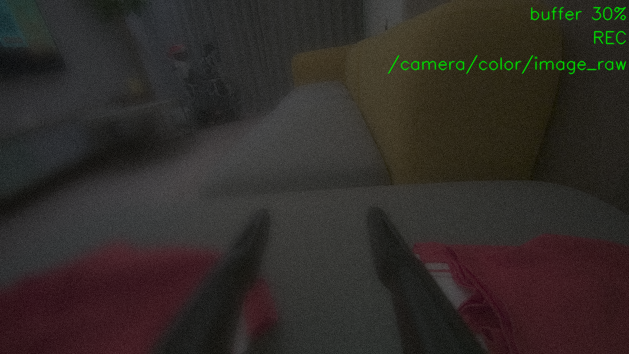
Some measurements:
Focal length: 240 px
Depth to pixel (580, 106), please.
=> around 1.4 ft
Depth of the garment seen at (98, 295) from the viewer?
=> around 0.8 ft
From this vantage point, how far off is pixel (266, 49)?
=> around 11.4 ft
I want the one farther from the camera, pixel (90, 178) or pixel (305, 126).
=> pixel (90, 178)
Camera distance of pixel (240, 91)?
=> around 12.3 ft
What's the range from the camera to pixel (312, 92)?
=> around 6.6 ft
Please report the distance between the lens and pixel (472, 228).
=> around 1.1 ft
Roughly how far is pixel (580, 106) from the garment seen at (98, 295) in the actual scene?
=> around 2.7 ft
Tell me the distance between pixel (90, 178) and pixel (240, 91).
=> around 7.8 ft
